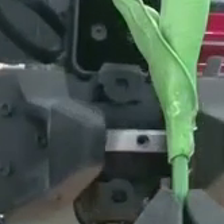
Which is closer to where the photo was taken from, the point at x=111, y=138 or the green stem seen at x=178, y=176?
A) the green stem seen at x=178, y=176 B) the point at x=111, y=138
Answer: A) the green stem seen at x=178, y=176
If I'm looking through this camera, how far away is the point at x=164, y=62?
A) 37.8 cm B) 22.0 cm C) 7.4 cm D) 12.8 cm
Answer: D) 12.8 cm
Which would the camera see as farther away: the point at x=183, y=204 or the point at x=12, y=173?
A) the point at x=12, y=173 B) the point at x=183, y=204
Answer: A) the point at x=12, y=173
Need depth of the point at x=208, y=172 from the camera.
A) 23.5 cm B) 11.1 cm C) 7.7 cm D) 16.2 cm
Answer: D) 16.2 cm
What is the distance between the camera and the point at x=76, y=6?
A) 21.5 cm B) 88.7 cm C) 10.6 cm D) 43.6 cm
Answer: A) 21.5 cm
